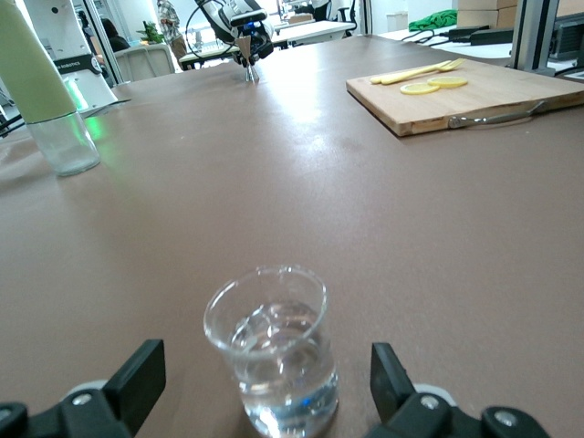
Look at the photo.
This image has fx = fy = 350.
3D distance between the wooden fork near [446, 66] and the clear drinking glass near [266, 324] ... 24.9 inches.
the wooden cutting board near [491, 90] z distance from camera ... 18.6 inches.
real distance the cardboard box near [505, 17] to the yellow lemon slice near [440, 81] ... 25.7 inches.
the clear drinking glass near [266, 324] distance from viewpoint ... 6.4 inches.
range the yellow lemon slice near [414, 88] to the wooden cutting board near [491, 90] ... 4.2 inches.
